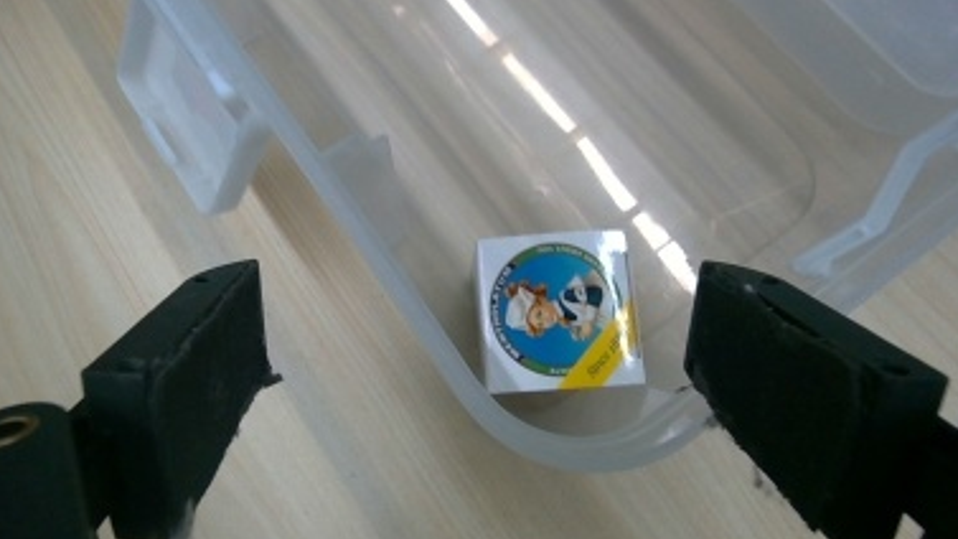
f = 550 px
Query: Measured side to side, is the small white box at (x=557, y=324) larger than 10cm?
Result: No.
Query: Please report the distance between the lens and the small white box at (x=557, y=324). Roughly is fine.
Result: 6in.
